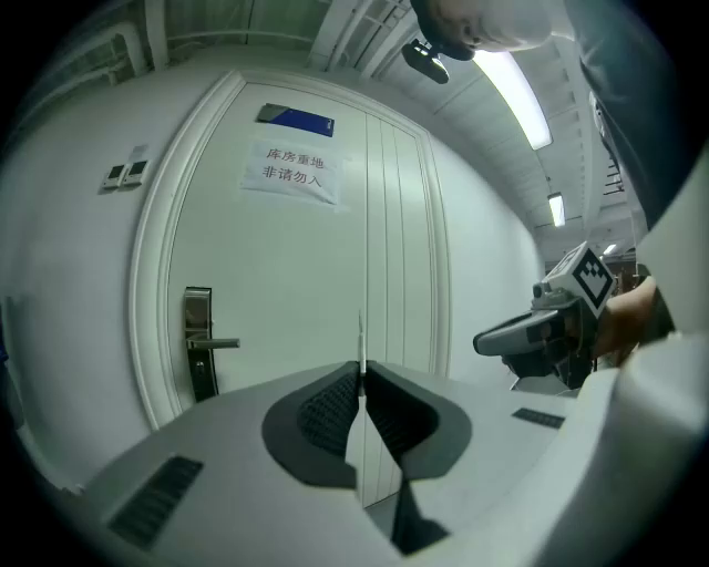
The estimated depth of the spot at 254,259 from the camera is 39.8 cm.
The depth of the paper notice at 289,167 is 44.5 cm.
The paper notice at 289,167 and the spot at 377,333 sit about 60.7 cm from each other.
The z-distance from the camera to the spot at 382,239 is 57.6 cm.
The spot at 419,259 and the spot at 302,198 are 48.1 cm apart.
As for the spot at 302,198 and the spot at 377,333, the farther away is the spot at 377,333.
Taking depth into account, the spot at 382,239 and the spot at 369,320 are 28.3 cm apart.
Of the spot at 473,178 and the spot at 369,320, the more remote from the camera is the spot at 473,178.
